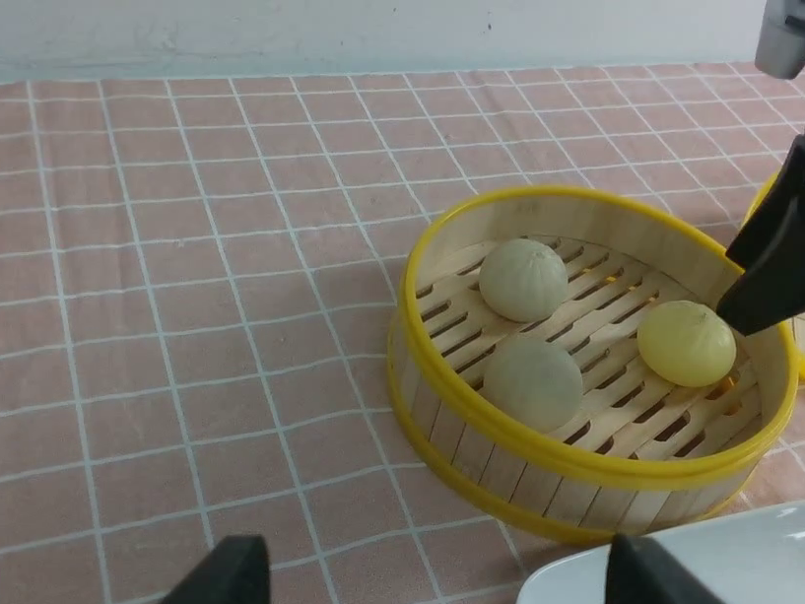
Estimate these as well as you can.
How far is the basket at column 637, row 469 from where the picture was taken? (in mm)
Its depth is about 413 mm.
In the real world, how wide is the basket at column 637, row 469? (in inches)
That'd be about 8.0 in.
